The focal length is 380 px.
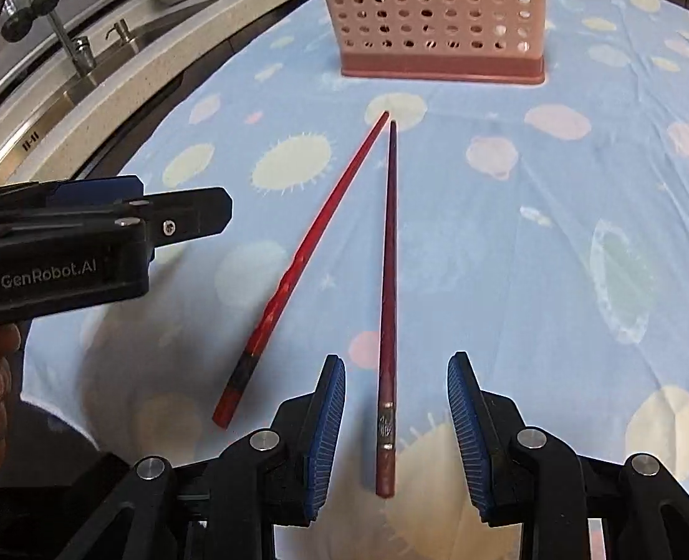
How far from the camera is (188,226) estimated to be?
13.2cm

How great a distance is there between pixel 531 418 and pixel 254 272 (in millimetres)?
164

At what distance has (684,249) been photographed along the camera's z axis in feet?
0.493

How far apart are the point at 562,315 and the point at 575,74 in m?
0.237

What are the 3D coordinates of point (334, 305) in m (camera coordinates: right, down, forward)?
(-0.005, 0.013, 0.194)

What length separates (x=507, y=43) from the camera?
239 mm

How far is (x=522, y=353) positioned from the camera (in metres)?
0.154

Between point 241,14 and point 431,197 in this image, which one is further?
point 241,14

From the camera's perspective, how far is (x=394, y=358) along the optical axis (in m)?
0.170

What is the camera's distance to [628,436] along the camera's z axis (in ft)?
0.388

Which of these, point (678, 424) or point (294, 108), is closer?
point (678, 424)

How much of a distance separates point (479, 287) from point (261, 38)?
467 millimetres

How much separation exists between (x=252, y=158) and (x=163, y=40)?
35.2 cm

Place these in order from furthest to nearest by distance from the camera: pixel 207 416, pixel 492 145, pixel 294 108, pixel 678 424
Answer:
pixel 294 108 > pixel 492 145 > pixel 207 416 > pixel 678 424

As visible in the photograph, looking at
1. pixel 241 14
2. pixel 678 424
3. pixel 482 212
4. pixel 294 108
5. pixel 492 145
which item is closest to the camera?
pixel 678 424

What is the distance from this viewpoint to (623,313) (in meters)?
0.147

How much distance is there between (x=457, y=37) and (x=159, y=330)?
29.8 cm

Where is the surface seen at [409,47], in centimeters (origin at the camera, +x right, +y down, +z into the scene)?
(4.8, -19.1, 27.4)

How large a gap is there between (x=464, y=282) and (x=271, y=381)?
105 mm

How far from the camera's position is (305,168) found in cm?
26.1

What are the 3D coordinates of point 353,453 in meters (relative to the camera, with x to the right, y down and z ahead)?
(0.002, 0.073, 0.151)

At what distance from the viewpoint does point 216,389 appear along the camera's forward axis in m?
0.185

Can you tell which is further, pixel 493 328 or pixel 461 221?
pixel 461 221
